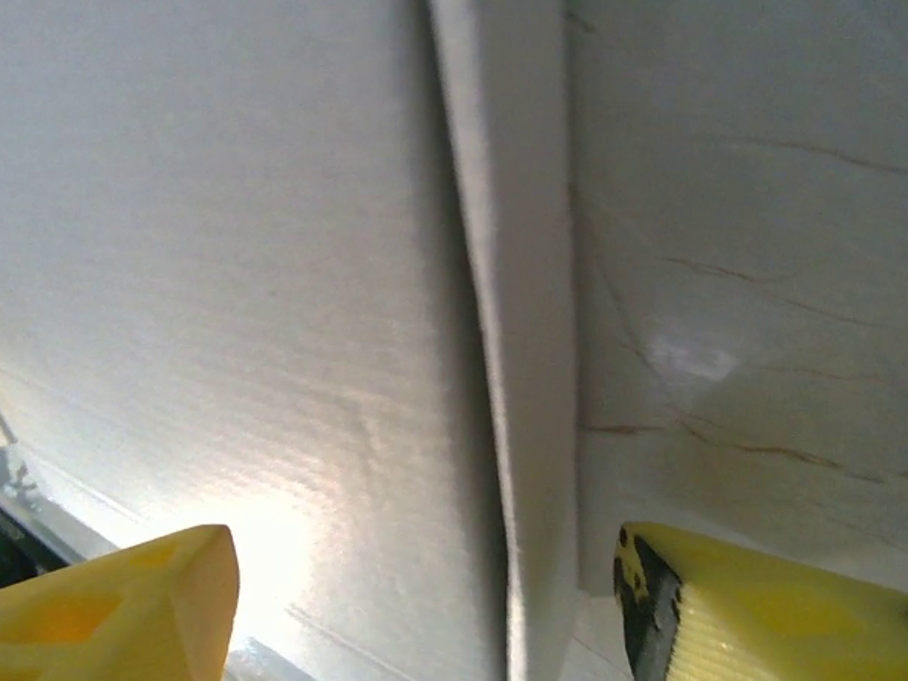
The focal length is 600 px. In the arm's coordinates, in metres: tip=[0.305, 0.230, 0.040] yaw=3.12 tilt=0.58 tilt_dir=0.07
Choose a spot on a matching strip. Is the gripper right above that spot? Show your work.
Matching strip: pixel (520, 344)
Going straight down, the gripper lands at: (488, 473)
Offset right in the image ≈ 0.004 m
Offset up in the image ≈ 0.029 m
Image right, in the arm's axes = (cos(yaw), sin(yaw)) = (cos(3.12), sin(3.12)) = (-1.000, 0.022)
Image up, in the arm's axes = (-sin(yaw), cos(yaw)) = (-0.022, -1.000)
Move = offset right × image right + offset up × image up = 0.004 × (-1.000, 0.022) + 0.029 × (-0.022, -1.000) = (-0.005, -0.029) m
Target = tip + move = (0.305, 0.230) + (-0.005, -0.029) = (0.300, 0.201) m
Distance to move = √((-0.005)² + (-0.029)²) = 0.029 m
Lined up (within 0.02 m)? 0.029 ≥ 0.02, so no
